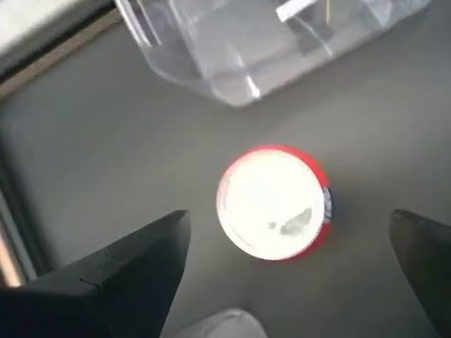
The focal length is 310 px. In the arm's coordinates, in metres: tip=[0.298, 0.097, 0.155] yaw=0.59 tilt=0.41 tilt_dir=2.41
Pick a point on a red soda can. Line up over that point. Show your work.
Red soda can: pixel (272, 199)
Going straight down, the gripper lands at: (291, 214)
Error right in the image ≈ -0.009 m
Error up in the image ≈ 0.008 m
Image right, in the arm's axes = (cos(yaw), sin(yaw)) = (cos(0.59), sin(0.59)) = (0.831, 0.556)
Image up, in the arm's axes = (-sin(yaw), cos(yaw)) = (-0.556, 0.831)
Move = error right × image right + error up × image up = -0.009 × (0.831, 0.556) + 0.008 × (-0.556, 0.831) = (-0.012, 0.002) m
Goal = tip + move = (0.298, 0.097) + (-0.012, 0.002) = (0.286, 0.099) m
Distance to move = √((-0.012)² + 0.002²) = 0.012 m
Lined up before moving (within 0.02 m)? 0.012 < 0.02, so yes
